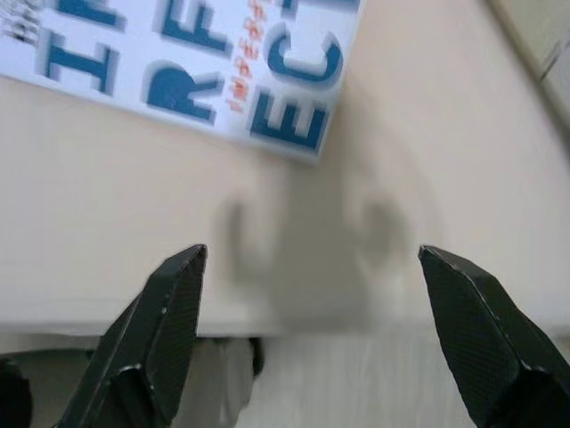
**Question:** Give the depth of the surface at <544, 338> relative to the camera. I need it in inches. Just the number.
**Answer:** 2.7

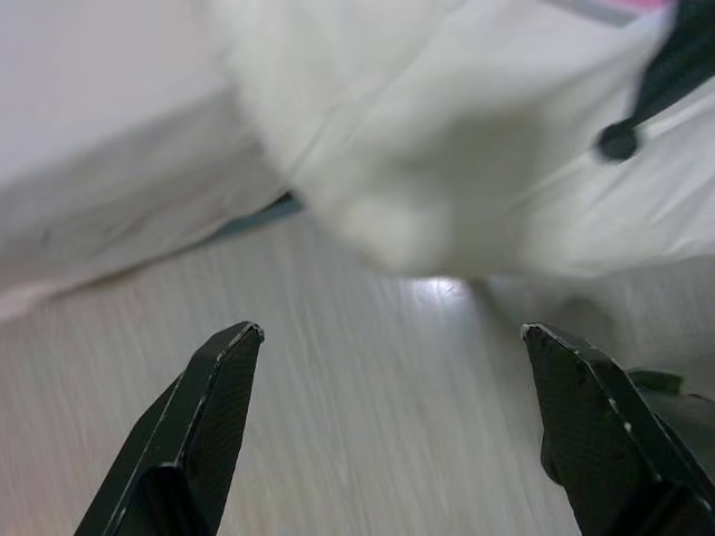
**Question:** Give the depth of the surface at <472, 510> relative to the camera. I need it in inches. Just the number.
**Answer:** 23.8

